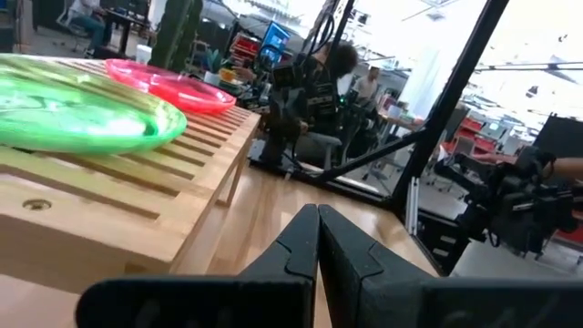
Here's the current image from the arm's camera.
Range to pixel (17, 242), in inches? 4.8 inches.
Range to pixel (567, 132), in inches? 136.8 inches.
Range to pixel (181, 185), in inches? 7.4 inches.
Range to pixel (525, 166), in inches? 29.8 inches.
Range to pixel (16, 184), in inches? 5.3 inches.
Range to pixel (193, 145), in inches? 10.0 inches.
